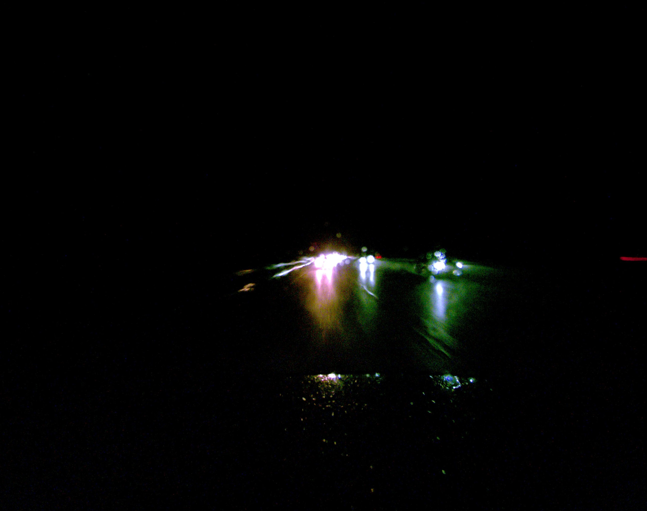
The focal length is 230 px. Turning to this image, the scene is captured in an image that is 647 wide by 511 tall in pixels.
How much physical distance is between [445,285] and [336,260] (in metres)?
60.3

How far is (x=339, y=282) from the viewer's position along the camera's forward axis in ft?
46.6

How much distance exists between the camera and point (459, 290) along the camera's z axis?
10.0 meters

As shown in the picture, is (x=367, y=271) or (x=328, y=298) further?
(x=367, y=271)

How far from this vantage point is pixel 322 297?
938 cm

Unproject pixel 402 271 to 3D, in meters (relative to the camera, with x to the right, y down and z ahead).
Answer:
(7.17, 1.26, 21.04)

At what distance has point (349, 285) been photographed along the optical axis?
12739 millimetres

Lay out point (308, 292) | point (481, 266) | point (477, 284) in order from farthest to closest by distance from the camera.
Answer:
1. point (481, 266)
2. point (477, 284)
3. point (308, 292)

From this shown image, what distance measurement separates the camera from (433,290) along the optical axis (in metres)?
10.3

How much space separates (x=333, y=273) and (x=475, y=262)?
1380cm

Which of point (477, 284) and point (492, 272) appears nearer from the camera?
point (477, 284)

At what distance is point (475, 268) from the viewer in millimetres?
21641

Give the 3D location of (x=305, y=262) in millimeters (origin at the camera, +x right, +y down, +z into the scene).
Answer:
(-4374, 1059, 52665)

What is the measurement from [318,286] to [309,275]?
22.6ft

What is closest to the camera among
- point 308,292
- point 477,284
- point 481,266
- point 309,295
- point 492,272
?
point 309,295

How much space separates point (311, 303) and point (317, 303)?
0.23 m

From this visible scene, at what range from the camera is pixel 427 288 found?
10961mm

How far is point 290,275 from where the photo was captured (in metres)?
20.4

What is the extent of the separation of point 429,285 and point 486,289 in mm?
2474

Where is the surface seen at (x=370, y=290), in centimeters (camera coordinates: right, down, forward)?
(214, 151, 1079)

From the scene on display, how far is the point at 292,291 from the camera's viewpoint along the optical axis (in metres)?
11.1

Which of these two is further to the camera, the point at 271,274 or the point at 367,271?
the point at 367,271

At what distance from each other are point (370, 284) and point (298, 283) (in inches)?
179
